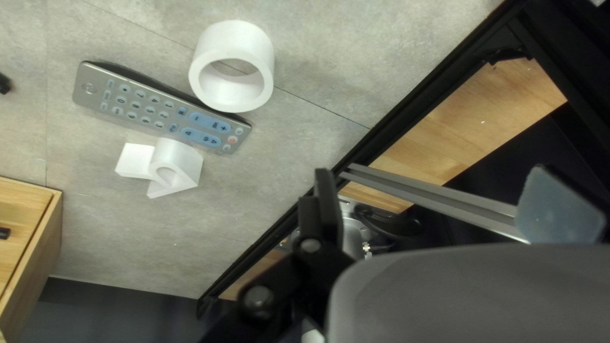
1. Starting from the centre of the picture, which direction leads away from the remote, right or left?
Right
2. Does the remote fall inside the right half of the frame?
No
